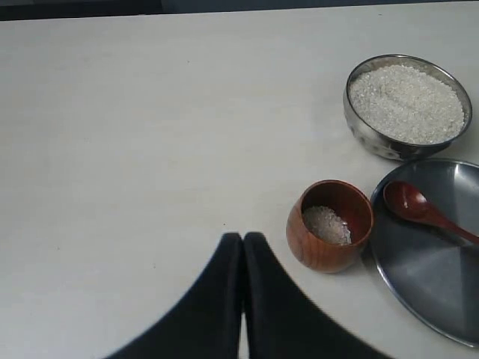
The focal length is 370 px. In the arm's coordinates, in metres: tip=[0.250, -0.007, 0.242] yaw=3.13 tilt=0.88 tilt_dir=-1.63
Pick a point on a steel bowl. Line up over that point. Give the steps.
Steel bowl: pixel (376, 142)
Where the gripper would land: (222, 337)
Offset right in the picture ≈ 0.162 m
Offset up in the picture ≈ 0.191 m
Picture right, in the arm's axes = (cos(yaw), sin(yaw)) = (cos(3.13), sin(3.13)) = (-1.000, 0.012)
Picture up, in the arm's axes = (-sin(yaw), cos(yaw)) = (-0.012, -1.000)
Move = offset right * picture right + offset up * picture up = 0.162 * (-1.000, 0.012) + 0.191 * (-0.012, -1.000) = (-0.164, -0.189) m
Goal = tip + move = (0.250, -0.007) + (-0.164, -0.189) = (0.086, -0.196) m
Distance to move = sqrt((-0.164)^2 + (-0.189)^2) = 0.250 m
Lined up already (within 0.02 m)? 0.250 >= 0.02, so no
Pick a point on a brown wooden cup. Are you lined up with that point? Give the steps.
Brown wooden cup: pixel (318, 254)
Where the gripper would land: (222, 337)
Offset right in the picture ≈ 0.081 m
Offset up in the picture ≈ 0.061 m
Picture right, in the arm's axes = (cos(yaw), sin(yaw)) = (cos(3.13), sin(3.13)) = (-1.000, 0.012)
Picture up, in the arm's axes = (-sin(yaw), cos(yaw)) = (-0.012, -1.000)
Move = offset right * picture right + offset up * picture up = 0.081 * (-1.000, 0.012) + 0.061 * (-0.012, -1.000) = (-0.082, -0.060) m
Goal = tip + move = (0.250, -0.007) + (-0.082, -0.060) = (0.168, -0.067) m
Distance to move = sqrt((-0.082)^2 + (-0.060)^2) = 0.102 m
Lined up (within 0.02 m)? 0.102 >= 0.02, so no
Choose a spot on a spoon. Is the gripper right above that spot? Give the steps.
Spoon: pixel (405, 201)
Where the gripper would land: (222, 337)
Offset right in the picture ≈ 0.197 m
Offset up in the picture ≈ 0.138 m
Picture right, in the arm's axes = (cos(yaw), sin(yaw)) = (cos(3.13), sin(3.13)) = (-1.000, 0.012)
Picture up, in the arm's axes = (-sin(yaw), cos(yaw)) = (-0.012, -1.000)
Move = offset right * picture right + offset up * picture up = 0.197 * (-1.000, 0.012) + 0.138 * (-0.012, -1.000) = (-0.199, -0.136) m
Goal = tip + move = (0.250, -0.007) + (-0.199, -0.136) = (0.051, -0.143) m
Distance to move = sqrt((-0.199)^2 + (-0.136)^2) = 0.241 m
Lined up (within 0.02 m)? 0.241 >= 0.02, so no
